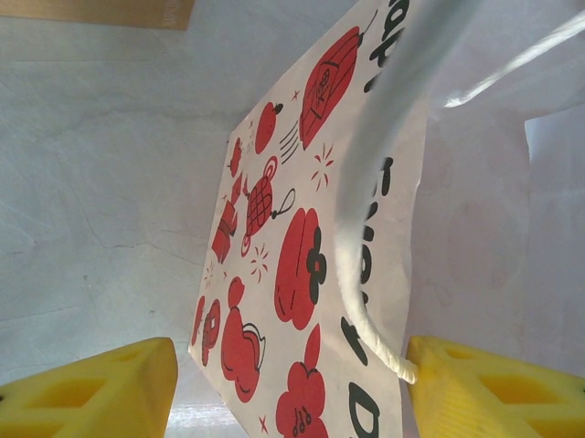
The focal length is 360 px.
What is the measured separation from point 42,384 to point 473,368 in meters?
0.083

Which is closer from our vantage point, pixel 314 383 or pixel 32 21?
pixel 314 383

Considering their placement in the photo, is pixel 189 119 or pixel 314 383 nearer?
pixel 314 383

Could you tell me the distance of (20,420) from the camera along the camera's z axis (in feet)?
0.187

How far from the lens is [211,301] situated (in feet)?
0.883

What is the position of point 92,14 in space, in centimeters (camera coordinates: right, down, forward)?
(-16.0, -16.9, 29.1)

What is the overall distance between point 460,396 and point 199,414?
309 millimetres

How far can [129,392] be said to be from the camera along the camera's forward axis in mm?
67

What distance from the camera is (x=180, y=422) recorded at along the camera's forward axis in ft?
1.019

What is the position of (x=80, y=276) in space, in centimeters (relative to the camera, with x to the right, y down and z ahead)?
(-16.7, 4.5, 28.8)

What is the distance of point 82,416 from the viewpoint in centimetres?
5.7

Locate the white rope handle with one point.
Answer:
(349, 235)

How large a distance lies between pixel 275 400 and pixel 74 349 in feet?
0.695

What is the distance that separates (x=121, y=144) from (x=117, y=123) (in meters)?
0.019

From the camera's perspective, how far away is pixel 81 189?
29.3 cm

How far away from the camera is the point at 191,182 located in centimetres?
33.1

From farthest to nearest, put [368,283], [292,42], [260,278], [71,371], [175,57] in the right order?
[292,42]
[175,57]
[260,278]
[368,283]
[71,371]

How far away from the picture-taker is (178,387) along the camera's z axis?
31.3 centimetres

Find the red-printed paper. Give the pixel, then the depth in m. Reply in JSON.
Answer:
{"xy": [302, 265], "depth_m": 0.156}
